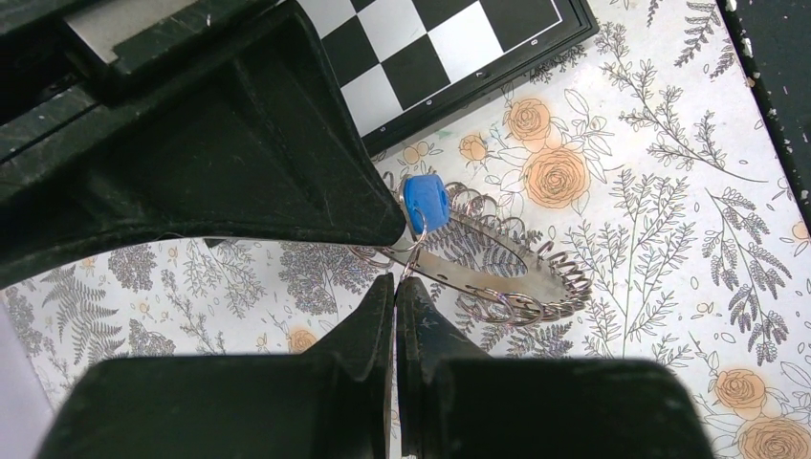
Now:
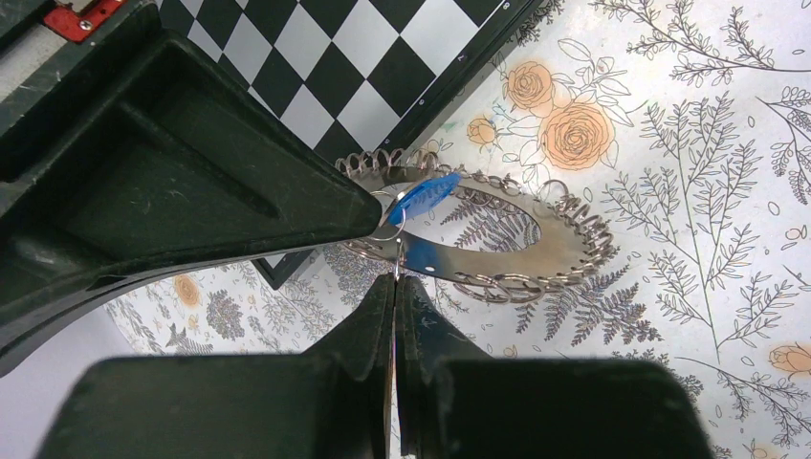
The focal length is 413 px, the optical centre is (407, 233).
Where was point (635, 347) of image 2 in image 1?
hidden
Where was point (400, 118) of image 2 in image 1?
[403, 110]
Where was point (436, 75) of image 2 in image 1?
[451, 82]
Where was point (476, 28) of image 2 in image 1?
[502, 52]
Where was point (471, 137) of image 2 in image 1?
[461, 150]
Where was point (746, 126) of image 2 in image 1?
[692, 210]
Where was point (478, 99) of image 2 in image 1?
[479, 118]
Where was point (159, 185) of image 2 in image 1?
moved
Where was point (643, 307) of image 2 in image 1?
[570, 344]
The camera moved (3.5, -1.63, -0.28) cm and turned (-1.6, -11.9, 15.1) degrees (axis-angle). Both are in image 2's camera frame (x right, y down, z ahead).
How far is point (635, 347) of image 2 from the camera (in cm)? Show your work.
Match in image 1: hidden, so can't triangulate
Depth ≈ 26.4 cm
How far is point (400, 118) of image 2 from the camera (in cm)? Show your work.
Match in image 1: (403, 110)
Lens distortion: small
Corrected for the turn = (403, 110) rotated by (1.6, 11.9, -15.1) degrees = (455, 90)
Shift in x = 455 - 400 = 55 px
Pixels from centre = 455 - 407 = 48 px
Depth = (focal length * move right - pixels from centre * move ahead) / shift = (413 * 3.5 - 48 * (-0.28)) / 55 = (1445.5 - (-13.44)) / 55 = 1458.94 / 55 = 26.5 cm
